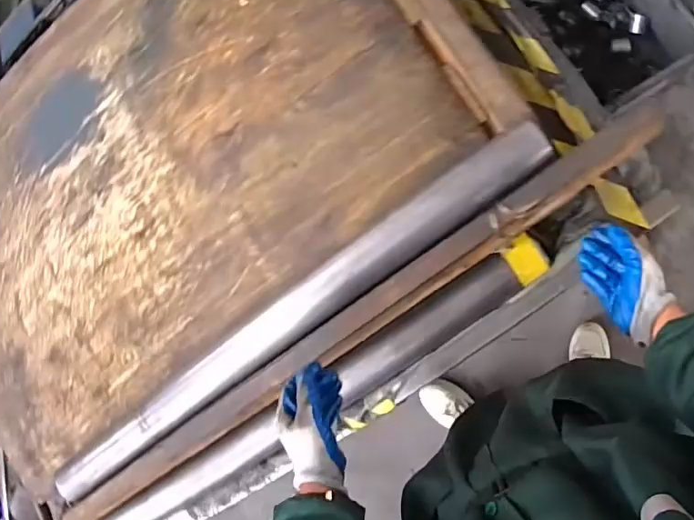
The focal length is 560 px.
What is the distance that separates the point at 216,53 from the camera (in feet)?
2.746

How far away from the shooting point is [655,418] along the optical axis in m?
0.482

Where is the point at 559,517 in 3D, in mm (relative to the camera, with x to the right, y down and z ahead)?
(146, 197, 365)

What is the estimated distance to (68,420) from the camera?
0.897 meters

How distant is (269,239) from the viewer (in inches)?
31.43

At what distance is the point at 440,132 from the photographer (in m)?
0.757

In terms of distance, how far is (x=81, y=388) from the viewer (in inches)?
35.34

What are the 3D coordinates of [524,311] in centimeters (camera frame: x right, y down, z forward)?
(26.0, 7.9, 79.7)

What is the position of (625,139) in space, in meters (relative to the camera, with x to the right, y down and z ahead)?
(0.370, -0.162, 0.671)

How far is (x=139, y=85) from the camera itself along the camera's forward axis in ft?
2.859

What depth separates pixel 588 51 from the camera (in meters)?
1.297

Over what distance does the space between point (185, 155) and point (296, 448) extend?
0.499 m

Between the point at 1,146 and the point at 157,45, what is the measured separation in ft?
1.290

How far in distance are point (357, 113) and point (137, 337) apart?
0.507 m

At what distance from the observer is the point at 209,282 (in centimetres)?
84.1
